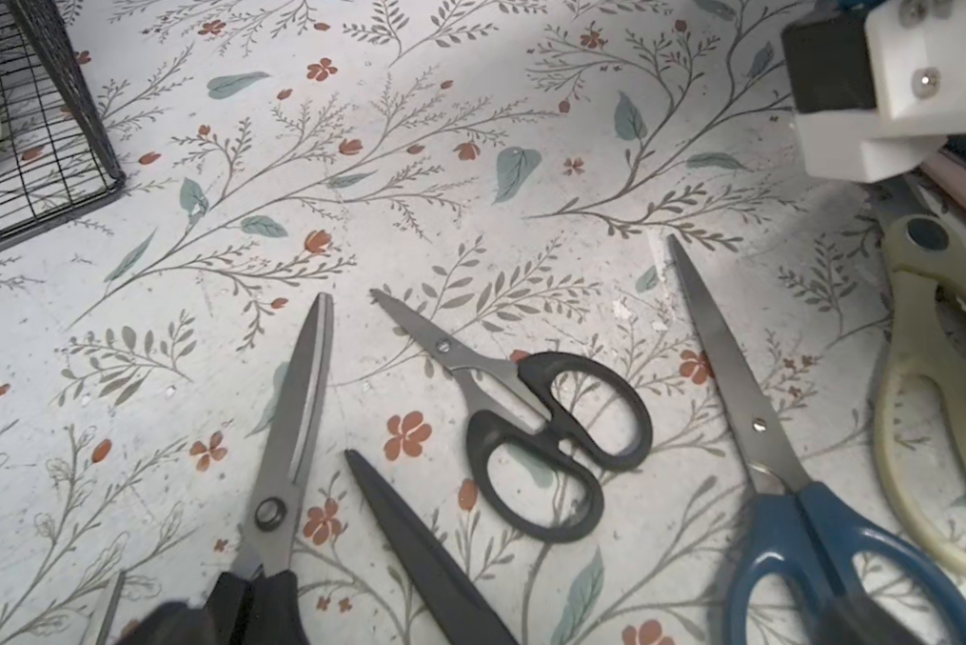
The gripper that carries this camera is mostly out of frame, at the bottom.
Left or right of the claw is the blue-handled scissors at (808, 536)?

Hmm, right.

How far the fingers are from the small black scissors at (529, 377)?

13.1 centimeters, roughly.

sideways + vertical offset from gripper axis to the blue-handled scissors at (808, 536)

You'd move 8.7 centimeters right and 6.0 centimeters down.

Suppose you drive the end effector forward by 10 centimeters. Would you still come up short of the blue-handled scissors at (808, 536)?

Nope

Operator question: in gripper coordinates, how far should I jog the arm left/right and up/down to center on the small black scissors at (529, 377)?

It's 0.8 centimeters right and 4.6 centimeters down in the gripper's frame.

